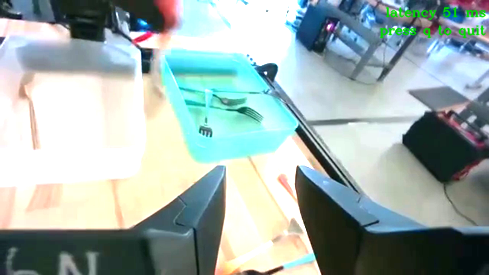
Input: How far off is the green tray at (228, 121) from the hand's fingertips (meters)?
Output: 0.377 metres.
